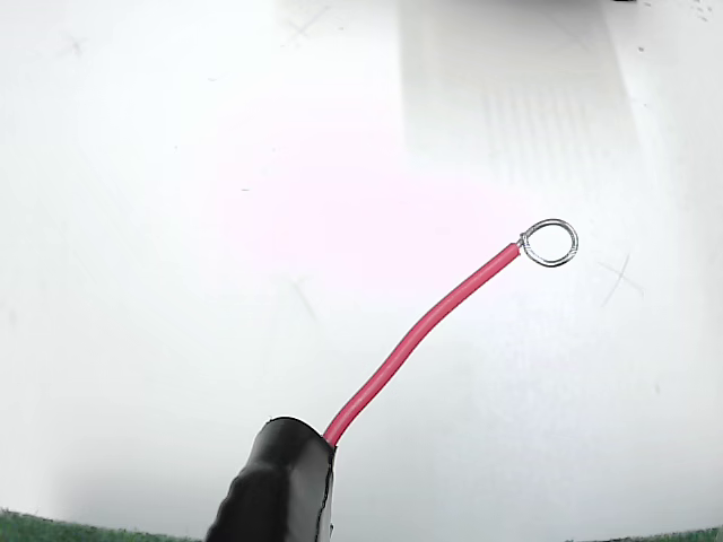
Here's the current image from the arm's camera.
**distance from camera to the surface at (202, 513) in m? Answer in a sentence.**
Measured from the camera, the surface at (202, 513) is 0.221 metres away.

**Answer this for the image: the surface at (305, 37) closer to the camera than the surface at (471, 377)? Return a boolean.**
False

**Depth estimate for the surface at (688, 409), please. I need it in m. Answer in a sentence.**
From the lens, the surface at (688, 409) is about 0.233 metres away.

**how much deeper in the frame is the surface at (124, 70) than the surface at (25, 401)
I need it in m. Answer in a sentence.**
Relative to the camera, the surface at (124, 70) is deeper than the surface at (25, 401) by 0.061 metres.

